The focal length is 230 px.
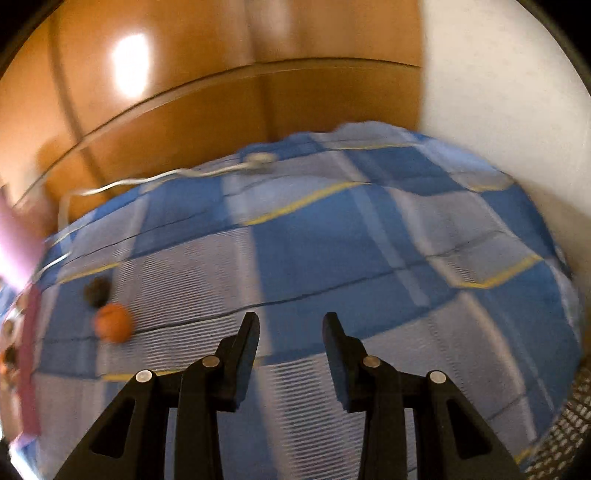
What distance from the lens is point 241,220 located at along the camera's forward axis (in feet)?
0.837

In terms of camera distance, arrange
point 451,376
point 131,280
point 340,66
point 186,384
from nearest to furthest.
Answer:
point 186,384 < point 451,376 < point 131,280 < point 340,66

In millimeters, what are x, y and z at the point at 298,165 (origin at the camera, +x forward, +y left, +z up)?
(326, -11, 140)

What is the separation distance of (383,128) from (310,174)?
23.5cm

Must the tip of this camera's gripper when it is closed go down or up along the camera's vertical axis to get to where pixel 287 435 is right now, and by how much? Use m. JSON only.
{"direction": "down", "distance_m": 0.075}

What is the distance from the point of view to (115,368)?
0.485 ft

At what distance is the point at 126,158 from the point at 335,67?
1.476 ft

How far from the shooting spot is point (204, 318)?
179 mm

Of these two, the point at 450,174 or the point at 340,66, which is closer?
the point at 450,174

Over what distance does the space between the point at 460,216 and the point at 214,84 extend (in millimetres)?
431

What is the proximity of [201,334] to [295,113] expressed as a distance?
0.413m

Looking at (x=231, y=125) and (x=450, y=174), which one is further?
(x=231, y=125)

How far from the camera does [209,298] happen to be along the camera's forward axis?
19.2 centimetres

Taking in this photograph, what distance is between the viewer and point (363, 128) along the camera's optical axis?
39.1 cm

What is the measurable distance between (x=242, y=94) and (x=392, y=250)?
366 mm

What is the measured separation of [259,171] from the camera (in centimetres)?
30.8

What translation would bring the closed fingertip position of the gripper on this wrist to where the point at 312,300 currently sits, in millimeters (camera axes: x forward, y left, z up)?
(50, -16, 2)

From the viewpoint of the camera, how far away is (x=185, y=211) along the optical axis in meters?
0.283

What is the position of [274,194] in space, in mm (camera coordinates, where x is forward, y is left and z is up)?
(250, 19, 72)

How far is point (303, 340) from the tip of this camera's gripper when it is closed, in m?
0.037

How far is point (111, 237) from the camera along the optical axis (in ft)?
0.918

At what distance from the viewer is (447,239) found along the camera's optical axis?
7.33 inches

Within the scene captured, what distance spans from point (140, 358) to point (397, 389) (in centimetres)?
20.0

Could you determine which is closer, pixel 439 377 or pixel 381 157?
pixel 439 377

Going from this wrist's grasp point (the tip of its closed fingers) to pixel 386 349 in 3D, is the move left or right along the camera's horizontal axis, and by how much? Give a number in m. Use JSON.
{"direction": "right", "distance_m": 0.067}

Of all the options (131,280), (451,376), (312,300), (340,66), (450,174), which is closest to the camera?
(451,376)

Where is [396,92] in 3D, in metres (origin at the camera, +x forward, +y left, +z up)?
(0.369, -0.238, 0.374)
